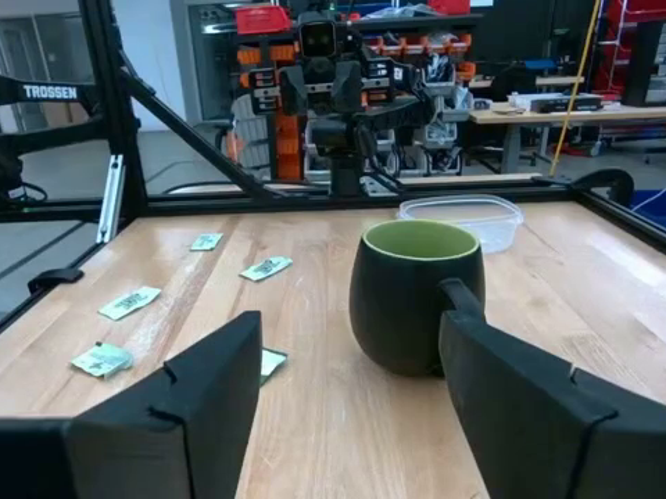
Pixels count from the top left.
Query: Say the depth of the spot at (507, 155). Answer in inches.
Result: 103.9
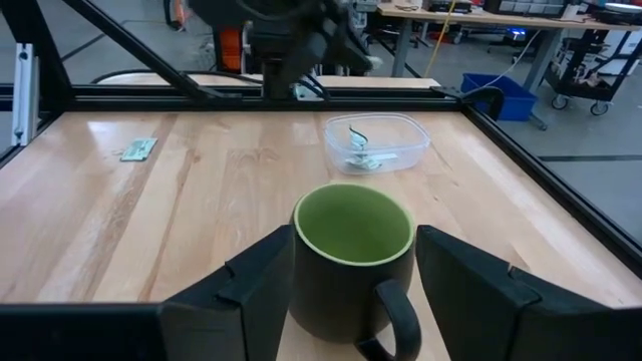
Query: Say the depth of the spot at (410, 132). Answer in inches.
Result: 22.1
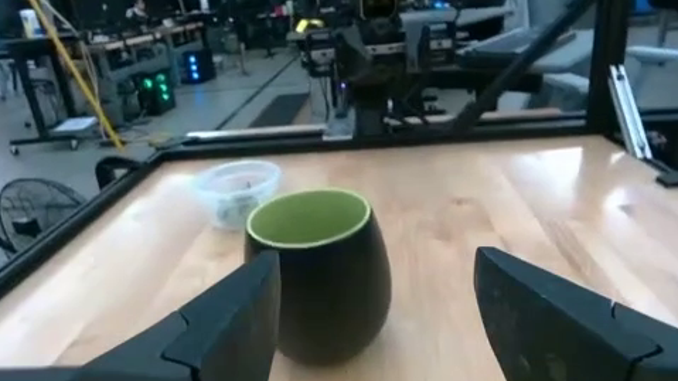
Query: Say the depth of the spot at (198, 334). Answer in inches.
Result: 2.6
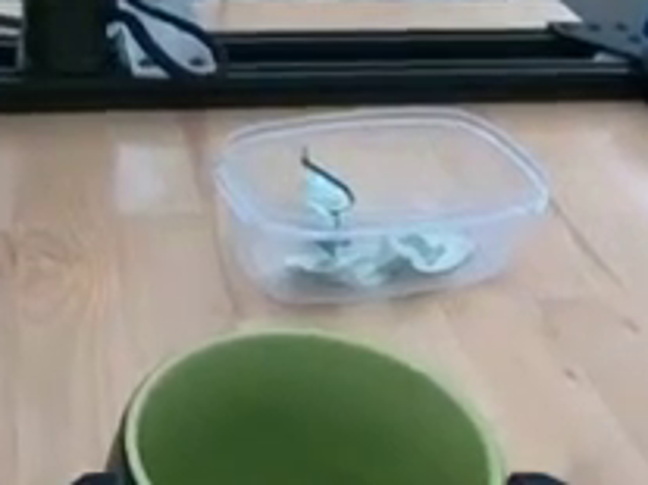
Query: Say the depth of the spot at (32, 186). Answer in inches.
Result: 20.2
